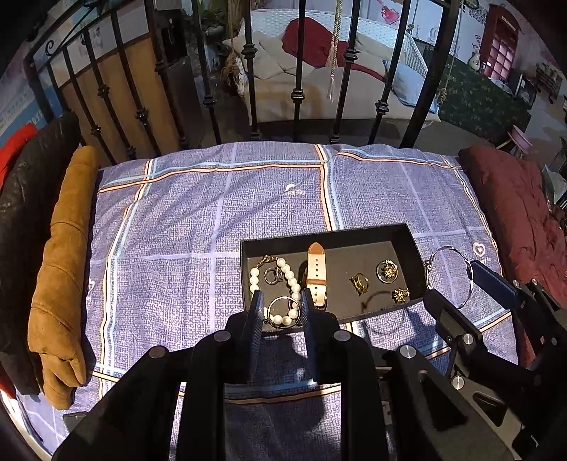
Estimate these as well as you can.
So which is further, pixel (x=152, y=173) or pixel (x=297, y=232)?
pixel (x=152, y=173)
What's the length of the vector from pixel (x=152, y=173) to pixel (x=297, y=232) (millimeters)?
278
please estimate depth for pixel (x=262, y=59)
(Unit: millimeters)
866
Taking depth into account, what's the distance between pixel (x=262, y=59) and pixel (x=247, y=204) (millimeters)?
1080
